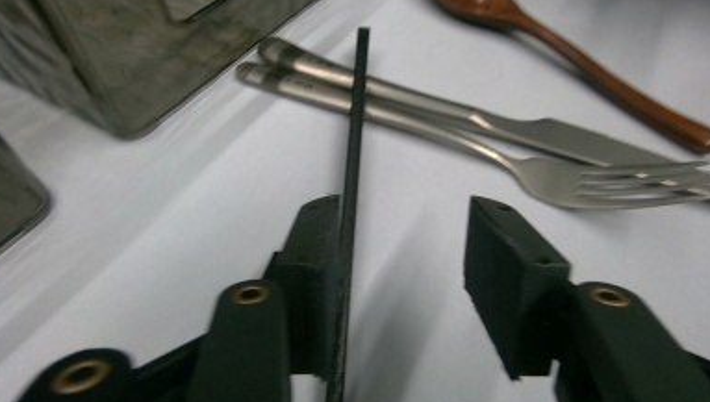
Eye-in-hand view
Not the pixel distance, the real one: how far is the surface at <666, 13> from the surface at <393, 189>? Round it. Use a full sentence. The Euclidean distance from the surface at <666, 13> to the surface at <393, 189> measures 9 in.
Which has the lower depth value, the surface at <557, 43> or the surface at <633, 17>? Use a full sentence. Comparing the surface at <557, 43> and the surface at <633, 17>, the smaller distance from the camera belongs to the surface at <557, 43>.
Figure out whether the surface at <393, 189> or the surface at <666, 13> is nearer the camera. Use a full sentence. In this photo, of the surface at <666, 13> and the surface at <393, 189>, the one closer to the camera is the surface at <393, 189>.
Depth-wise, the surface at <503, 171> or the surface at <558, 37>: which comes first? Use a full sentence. Weighing the surface at <503, 171> against the surface at <558, 37> for camera distance, the nearer is the surface at <503, 171>.
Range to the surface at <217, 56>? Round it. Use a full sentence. Seen from the camera, the surface at <217, 56> lies at a depth of 7 in.
